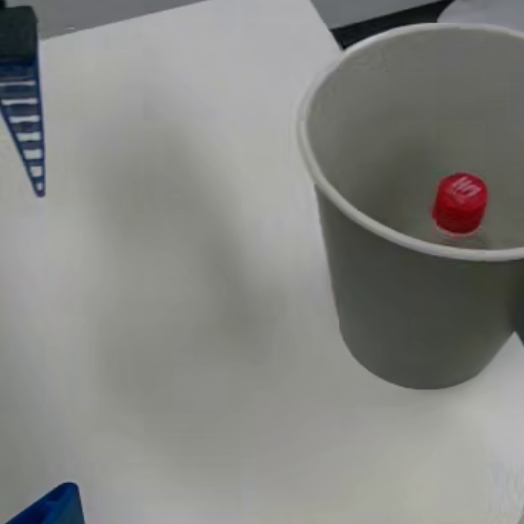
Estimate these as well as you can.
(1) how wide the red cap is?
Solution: 0.03 meters
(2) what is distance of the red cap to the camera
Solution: 0.34 meters
